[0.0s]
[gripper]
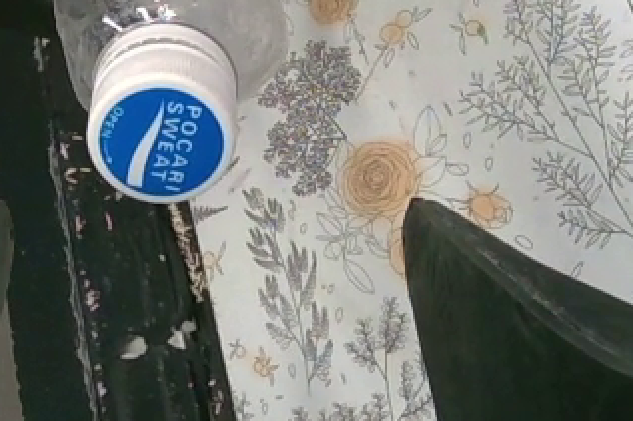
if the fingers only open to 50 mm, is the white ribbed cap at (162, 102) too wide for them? No.
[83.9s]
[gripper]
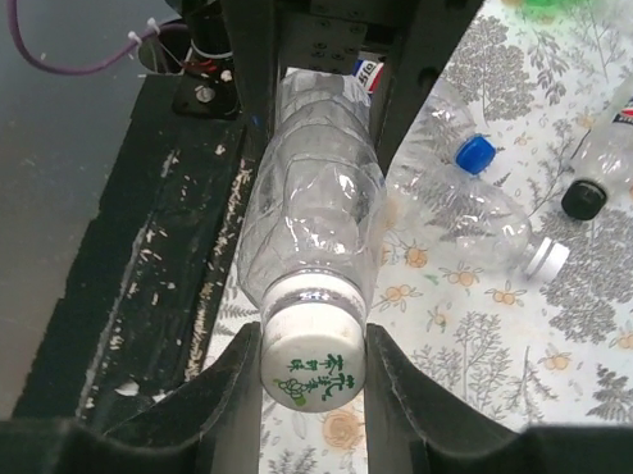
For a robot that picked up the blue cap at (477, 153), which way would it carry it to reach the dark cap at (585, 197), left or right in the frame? Right.
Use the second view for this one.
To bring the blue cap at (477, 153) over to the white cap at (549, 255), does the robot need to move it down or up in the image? Down.
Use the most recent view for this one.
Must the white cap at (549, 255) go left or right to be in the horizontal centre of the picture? Left.
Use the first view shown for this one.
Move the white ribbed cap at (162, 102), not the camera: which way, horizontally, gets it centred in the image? Right.
